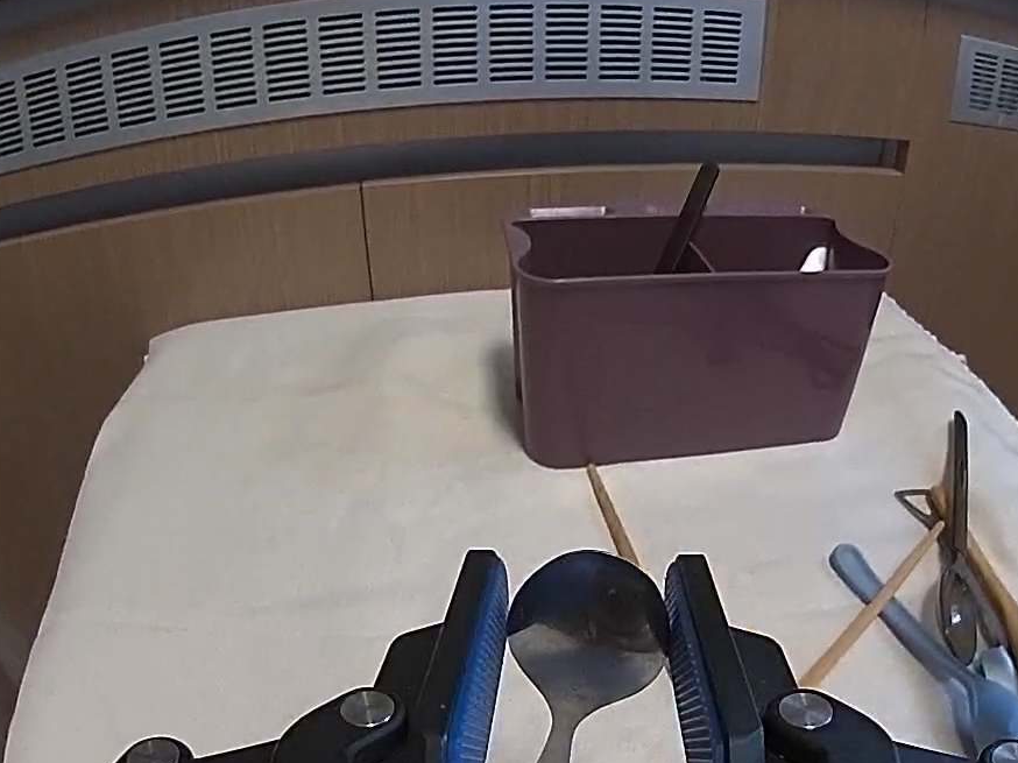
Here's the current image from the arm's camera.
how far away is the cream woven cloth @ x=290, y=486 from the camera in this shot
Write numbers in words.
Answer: Three hundred thirty-seven millimetres.
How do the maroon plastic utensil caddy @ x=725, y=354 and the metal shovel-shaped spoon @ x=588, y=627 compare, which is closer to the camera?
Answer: The metal shovel-shaped spoon.
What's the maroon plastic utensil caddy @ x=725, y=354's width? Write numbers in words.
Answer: One hundred twelve millimetres.
